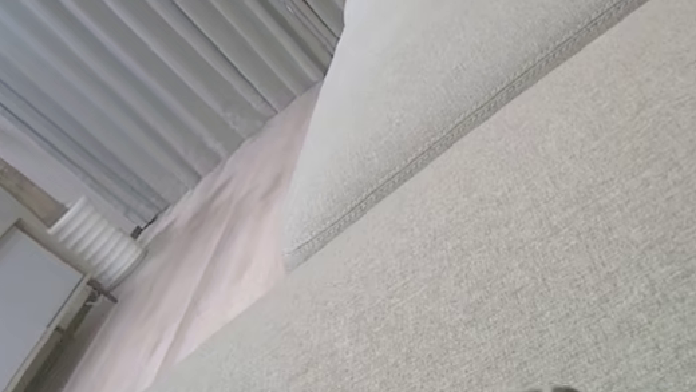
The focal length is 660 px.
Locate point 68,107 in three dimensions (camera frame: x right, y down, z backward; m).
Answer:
(-1.371, -0.404, -4.054)

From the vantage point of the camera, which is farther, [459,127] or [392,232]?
[459,127]

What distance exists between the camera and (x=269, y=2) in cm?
376.7

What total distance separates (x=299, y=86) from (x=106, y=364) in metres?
1.890

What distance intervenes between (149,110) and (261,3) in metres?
0.833

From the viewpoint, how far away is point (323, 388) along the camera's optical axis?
266mm

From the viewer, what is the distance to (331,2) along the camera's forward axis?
3712 mm

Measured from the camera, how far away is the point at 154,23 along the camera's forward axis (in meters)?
3.863

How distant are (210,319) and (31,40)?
244.3cm

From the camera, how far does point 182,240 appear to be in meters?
3.171

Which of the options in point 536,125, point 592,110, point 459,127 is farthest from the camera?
point 459,127

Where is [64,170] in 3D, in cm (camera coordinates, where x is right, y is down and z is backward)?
(-142.1, -8.9, -405.7)

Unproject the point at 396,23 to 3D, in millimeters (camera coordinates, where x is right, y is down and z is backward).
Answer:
(64, -204, -880)

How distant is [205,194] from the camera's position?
365.0 cm

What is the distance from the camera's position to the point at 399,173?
61.4 centimetres

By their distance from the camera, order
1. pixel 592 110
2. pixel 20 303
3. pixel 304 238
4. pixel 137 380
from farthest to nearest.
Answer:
pixel 20 303 > pixel 137 380 > pixel 304 238 > pixel 592 110

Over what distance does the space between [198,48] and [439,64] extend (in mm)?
3382

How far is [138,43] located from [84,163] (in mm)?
743

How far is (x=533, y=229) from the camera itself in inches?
9.61

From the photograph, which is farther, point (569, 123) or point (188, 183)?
point (188, 183)

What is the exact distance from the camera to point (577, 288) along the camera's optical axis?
0.198m

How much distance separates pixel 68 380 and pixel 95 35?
1.839m

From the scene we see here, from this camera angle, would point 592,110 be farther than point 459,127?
No
